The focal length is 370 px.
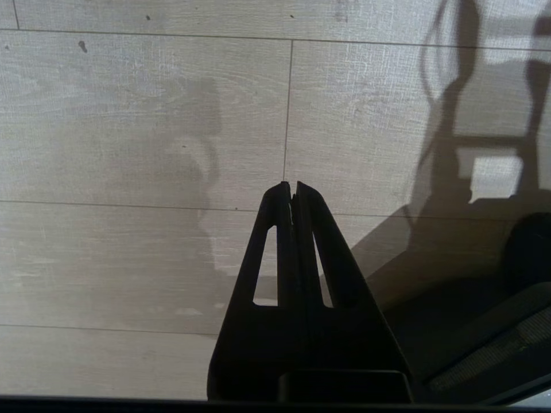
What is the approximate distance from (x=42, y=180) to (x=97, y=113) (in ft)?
0.375

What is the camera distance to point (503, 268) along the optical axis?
0.499m

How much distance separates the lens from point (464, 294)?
1.592ft

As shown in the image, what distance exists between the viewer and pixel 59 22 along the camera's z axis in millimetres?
379

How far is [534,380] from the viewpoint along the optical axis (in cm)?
25.9

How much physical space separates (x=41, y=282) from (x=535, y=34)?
2.168ft

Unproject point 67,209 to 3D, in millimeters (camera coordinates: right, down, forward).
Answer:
(-262, 4, 459)

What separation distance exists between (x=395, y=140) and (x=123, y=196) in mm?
331

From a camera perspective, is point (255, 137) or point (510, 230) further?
point (510, 230)

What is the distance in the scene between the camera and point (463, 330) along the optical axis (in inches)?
12.98

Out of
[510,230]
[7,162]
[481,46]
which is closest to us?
[481,46]

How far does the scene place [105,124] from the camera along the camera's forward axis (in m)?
0.420

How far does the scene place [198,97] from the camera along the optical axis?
0.411 metres

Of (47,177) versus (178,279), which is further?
(178,279)

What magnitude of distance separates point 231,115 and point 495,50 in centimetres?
28.7

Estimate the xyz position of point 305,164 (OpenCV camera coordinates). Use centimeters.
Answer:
(3.5, -4.9, 44.3)

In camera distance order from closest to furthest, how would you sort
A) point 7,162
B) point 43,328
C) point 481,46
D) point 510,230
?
point 481,46, point 7,162, point 510,230, point 43,328

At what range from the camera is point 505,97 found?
419mm

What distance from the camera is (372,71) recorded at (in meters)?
0.405

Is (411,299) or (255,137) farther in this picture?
(411,299)

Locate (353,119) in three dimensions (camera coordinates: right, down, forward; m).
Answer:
(0.087, -0.098, 0.424)

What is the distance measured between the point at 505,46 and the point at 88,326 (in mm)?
627

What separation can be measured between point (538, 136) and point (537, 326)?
0.814 ft
